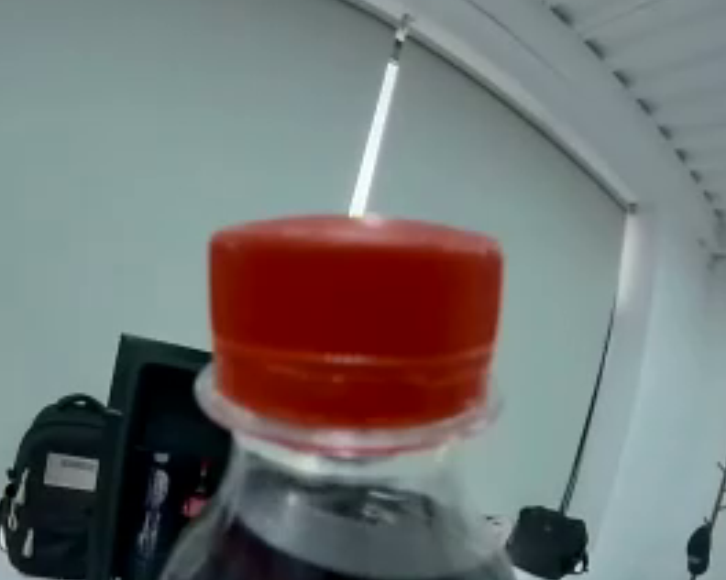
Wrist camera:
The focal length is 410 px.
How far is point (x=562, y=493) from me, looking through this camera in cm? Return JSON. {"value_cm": 213}
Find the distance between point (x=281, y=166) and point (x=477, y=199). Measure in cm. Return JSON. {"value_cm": 89}
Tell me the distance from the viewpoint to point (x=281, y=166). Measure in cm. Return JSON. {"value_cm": 149}
